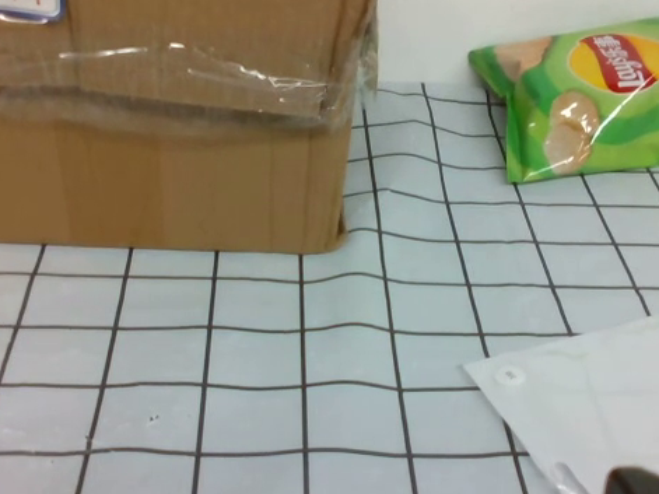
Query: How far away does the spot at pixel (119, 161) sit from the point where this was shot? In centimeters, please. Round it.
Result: 40
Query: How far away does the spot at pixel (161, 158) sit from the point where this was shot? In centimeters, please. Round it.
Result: 40
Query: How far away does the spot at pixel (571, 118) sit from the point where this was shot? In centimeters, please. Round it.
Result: 51
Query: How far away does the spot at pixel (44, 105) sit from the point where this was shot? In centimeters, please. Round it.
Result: 37
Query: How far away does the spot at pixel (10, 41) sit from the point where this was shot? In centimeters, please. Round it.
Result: 35
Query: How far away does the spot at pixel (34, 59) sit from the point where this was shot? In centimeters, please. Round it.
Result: 36
